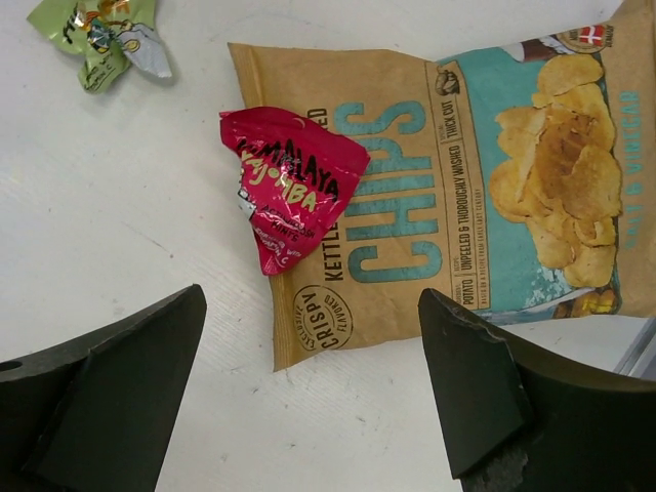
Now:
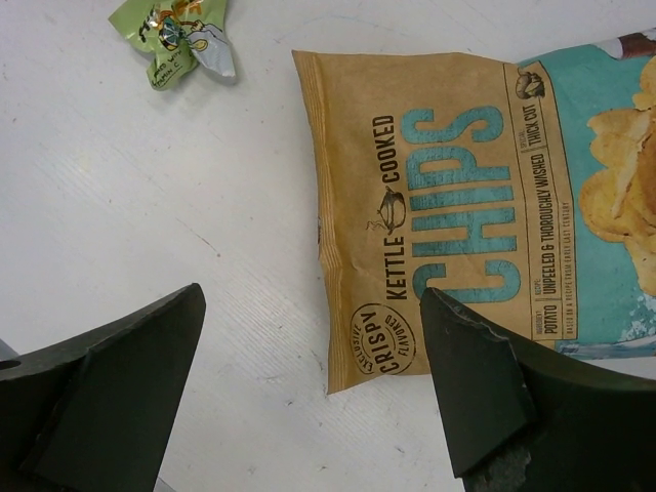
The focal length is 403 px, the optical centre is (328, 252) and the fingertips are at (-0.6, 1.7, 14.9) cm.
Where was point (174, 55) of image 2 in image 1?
[106, 58]
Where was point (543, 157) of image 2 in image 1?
[459, 148]
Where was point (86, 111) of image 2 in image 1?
[12, 117]
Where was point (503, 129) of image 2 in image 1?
[425, 123]
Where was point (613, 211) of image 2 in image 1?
[516, 196]
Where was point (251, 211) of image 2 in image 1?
[200, 210]
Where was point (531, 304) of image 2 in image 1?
[451, 280]
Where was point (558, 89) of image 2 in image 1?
[471, 87]
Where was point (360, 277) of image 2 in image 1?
[300, 261]
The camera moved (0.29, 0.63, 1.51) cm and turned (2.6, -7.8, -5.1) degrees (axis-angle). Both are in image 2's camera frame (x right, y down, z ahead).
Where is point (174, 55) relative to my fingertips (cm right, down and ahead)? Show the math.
Same point in image 1: (106, 58)
Lens distortion: small
With the camera's turn undone = (106, 58) rotated by (-2.6, 7.8, 5.1) degrees = (192, 76)
Disparity in y = 76 - 55 = 21 px
Pixels from centre = 76 - 252 = -176 px
Depth = (focal length * move down - pixels from centre * move ahead) / disparity = (403 * 0.63 - (-176) * 1.51) / 21 = (253.89 - (-265.76)) / 21 = 519.65 / 21 = 24.7 cm
Right of the camera = (x - centre x) * depth / focal length = (174 - 328) * 24.7 / 403 = -9.4 cm
Down from the camera = (y - centre y) * depth / focal length = (55 - 252) * 24.7 / 403 = -12.1 cm
Offset = (right, down, depth) - fingertips = (-9.4, -12.1, 24.7) - (-0.6, 1.7, 14.9) = (-8.8, -13.8, 9.8) cm
Between the fingers? no
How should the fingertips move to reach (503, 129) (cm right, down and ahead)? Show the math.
Same point in image 1: (425, 123)
Lens distortion: small
With the camera's turn undone = (425, 123) rotated by (-2.6, 7.8, 5.1) degrees = (494, 149)
Disparity in y = 149 - 129 = 20 px
Pixels from centre = 149 - 252 = -103 px
Depth = (focal length * move down - pixels from centre * move ahead) / disparity = (403 * 0.63 - (-103) * 1.51) / 20 = (253.89 - (-155.53)) / 20 = 409.42 / 20 = 20.5 cm
Right of the camera = (x - centre x) * depth / focal length = (503 - 328) * 20.5 / 403 = 8.9 cm
Down from the camera = (y - centre y) * depth / focal length = (129 - 252) * 20.5 / 403 = -6.3 cm
Offset = (right, down, depth) - fingertips = (8.9, -6.3, 20.5) - (-0.6, 1.7, 14.9) = (9.5, -8.0, 5.6) cm
Between the fingers? no
